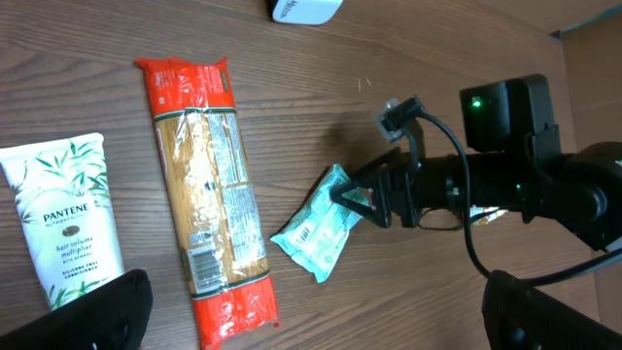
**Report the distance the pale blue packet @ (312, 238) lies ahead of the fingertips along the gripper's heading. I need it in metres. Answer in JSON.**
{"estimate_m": 0.232}

